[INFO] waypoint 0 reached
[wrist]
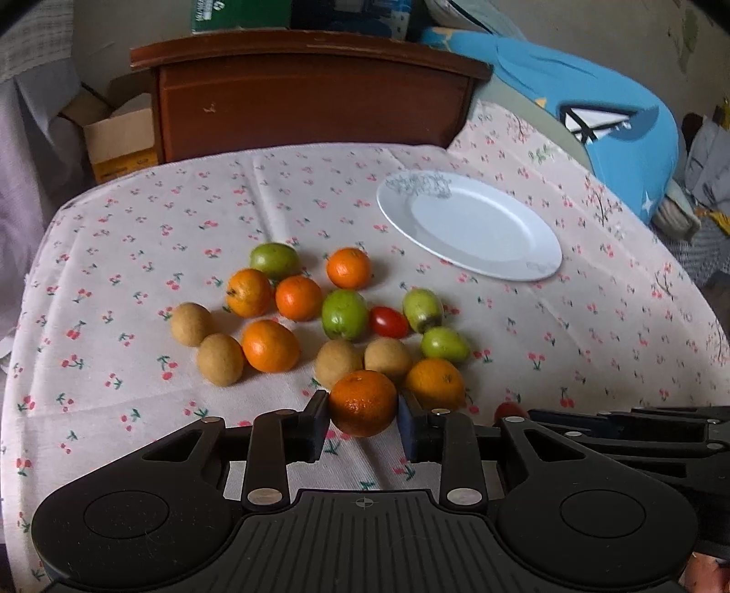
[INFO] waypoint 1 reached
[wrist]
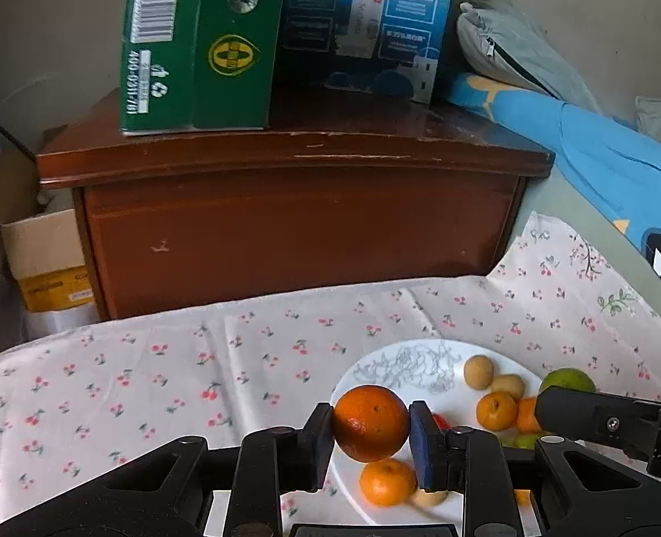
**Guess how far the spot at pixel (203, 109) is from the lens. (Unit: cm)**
28 cm

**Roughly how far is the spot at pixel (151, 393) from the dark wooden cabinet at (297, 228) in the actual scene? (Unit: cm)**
19 cm

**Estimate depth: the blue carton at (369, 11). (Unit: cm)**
48 cm

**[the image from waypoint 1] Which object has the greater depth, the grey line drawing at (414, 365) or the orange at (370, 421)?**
the grey line drawing

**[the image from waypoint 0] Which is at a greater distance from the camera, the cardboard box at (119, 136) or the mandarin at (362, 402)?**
the cardboard box

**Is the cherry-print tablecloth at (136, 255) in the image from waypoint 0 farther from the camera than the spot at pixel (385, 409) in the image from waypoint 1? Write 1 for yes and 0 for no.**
1

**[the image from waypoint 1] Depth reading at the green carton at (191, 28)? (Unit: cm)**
24 cm

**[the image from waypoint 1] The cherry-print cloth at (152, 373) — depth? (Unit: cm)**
31 cm

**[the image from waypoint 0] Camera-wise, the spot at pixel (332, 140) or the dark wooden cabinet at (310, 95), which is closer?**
the dark wooden cabinet at (310, 95)

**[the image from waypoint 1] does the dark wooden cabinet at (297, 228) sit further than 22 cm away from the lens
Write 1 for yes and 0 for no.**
1

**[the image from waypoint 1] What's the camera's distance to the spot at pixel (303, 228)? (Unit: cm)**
37 cm

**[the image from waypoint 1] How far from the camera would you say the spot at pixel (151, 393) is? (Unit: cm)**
29 cm

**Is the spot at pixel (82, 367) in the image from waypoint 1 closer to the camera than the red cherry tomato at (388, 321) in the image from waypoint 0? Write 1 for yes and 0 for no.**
0

